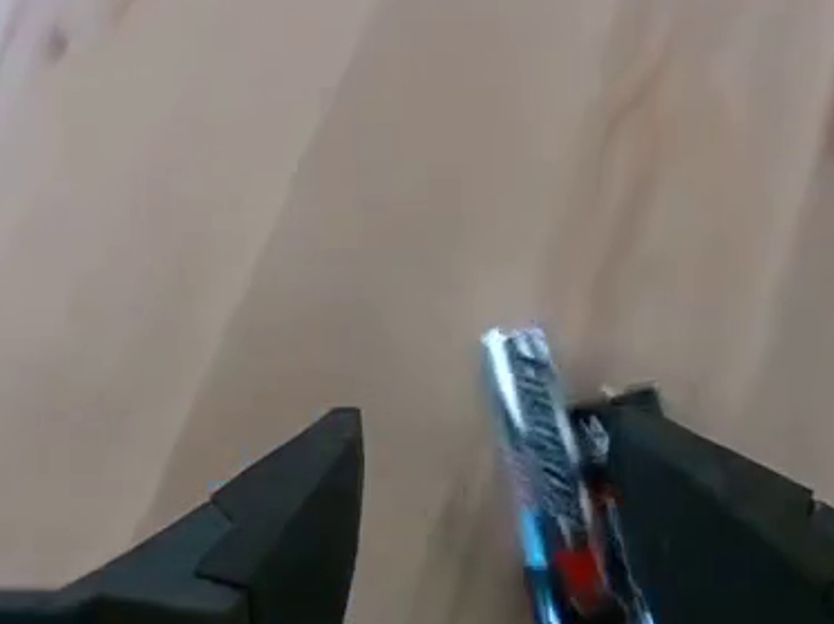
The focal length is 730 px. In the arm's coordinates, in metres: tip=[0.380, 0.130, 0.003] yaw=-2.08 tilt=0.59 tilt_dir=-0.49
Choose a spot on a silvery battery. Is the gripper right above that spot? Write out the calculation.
Silvery battery: at (544, 466)
Going straight down, the gripper lands at: (494, 447)
Gap right in the picture ≈ 0.007 m
Gap up in the picture ≈ -0.003 m
Picture right, in the arm's axes = (cos(yaw), sin(yaw)) = (cos(-2.08), sin(-2.08)) = (-0.487, -0.873)
Picture up, in the arm's axes = (-sin(yaw), cos(yaw)) = (0.873, -0.487)
Move = gap right * picture right + gap up * picture up = 0.007 * (-0.487, -0.873) + (-0.003) * (0.873, -0.487) = (-0.006, -0.005) m
Goal = tip + move = (0.380, 0.130) + (-0.006, -0.005) = (0.374, 0.125) m
Distance to move = sqrt((-0.006)^2 + (-0.005)^2) = 0.008 m
Lined up (within 0.02 m)? 0.008 < 0.02, so yes
